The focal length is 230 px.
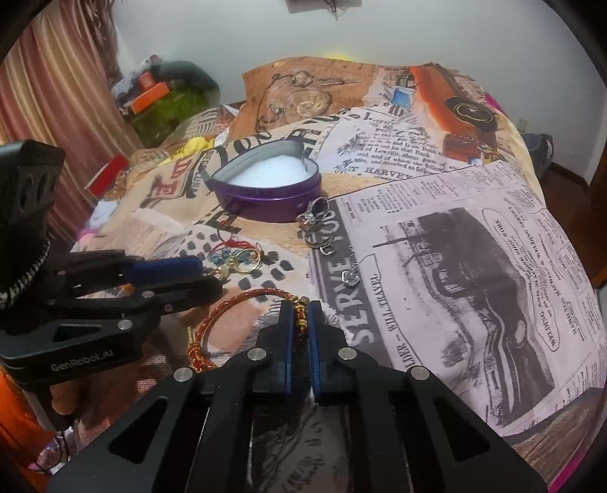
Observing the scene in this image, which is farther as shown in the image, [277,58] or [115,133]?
[115,133]

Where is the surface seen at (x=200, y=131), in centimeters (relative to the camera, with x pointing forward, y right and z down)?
(91.0, -43.5, -54.6)

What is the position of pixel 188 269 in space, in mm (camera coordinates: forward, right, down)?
(154, -76, 13)

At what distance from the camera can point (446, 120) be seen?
395 millimetres

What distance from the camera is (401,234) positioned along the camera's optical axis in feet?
0.522

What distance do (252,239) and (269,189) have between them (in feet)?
0.137

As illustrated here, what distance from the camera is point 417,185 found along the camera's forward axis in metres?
0.192

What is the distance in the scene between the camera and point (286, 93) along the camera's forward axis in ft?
1.676

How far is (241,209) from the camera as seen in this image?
0.201 m

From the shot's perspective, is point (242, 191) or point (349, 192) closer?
point (242, 191)

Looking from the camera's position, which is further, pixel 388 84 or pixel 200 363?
pixel 388 84

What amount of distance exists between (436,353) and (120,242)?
330 mm

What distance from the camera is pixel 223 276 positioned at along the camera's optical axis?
0.158 meters

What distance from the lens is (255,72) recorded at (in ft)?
1.810

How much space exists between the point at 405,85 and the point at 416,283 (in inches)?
26.54

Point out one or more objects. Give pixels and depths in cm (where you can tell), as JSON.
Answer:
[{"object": "bed", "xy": [455, 243], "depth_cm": 14.1}, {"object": "red-and-gold bracelet", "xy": [243, 300]}]

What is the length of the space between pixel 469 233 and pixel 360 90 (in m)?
0.454

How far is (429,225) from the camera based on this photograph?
0.159m
